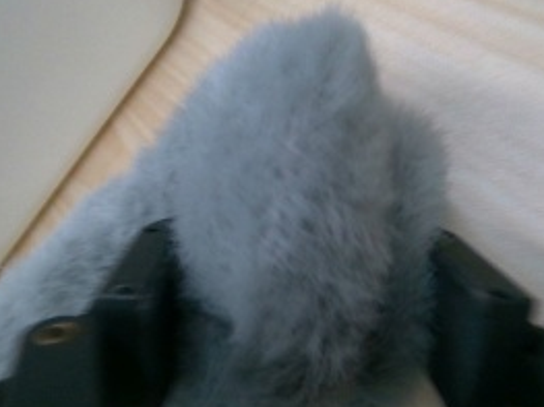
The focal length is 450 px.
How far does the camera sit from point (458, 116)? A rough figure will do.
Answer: About 121 mm.
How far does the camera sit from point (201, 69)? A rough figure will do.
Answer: About 172 mm.
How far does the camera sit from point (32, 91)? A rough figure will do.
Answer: About 149 mm.
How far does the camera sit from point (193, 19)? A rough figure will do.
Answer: About 183 mm.
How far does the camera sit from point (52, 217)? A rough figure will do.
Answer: About 184 mm.
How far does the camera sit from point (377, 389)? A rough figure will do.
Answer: About 82 mm.
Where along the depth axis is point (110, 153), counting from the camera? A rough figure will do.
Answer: About 180 mm.
